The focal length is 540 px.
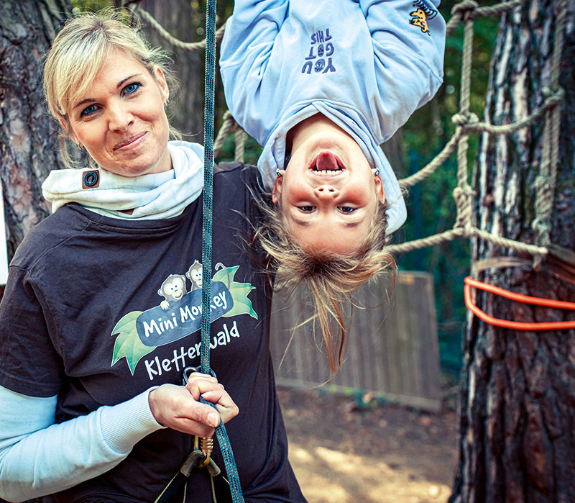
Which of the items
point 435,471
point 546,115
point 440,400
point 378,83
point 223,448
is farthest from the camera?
point 440,400

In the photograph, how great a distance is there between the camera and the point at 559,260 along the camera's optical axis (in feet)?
5.91

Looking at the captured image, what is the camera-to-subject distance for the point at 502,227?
200cm

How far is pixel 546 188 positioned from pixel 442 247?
2.99 meters

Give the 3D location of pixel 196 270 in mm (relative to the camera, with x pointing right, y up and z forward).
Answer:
(-186, -38, 1111)

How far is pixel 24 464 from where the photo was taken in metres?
1.03

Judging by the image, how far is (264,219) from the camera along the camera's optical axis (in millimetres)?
1210

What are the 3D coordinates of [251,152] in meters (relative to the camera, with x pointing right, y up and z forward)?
(-0.28, 0.78, 4.25)

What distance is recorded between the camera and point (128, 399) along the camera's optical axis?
105 cm

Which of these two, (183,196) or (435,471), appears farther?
(435,471)

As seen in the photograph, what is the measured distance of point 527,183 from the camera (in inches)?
76.3

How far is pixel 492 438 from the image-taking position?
79.2 inches

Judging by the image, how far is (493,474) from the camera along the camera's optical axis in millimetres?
2012

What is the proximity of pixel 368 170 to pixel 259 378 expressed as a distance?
50 cm

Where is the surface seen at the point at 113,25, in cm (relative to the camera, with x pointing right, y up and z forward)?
(-35, 46, 110)

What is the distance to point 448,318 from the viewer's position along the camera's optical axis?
15.9 feet

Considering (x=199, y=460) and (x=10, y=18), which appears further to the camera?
(x=10, y=18)

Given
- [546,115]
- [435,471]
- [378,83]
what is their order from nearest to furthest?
[378,83] → [546,115] → [435,471]

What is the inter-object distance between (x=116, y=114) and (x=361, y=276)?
0.58 meters

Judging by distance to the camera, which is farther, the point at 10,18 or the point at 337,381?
the point at 337,381

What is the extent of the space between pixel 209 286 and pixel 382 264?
1.49 feet

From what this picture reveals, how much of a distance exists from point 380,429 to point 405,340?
73cm

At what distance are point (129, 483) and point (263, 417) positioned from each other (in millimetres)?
303
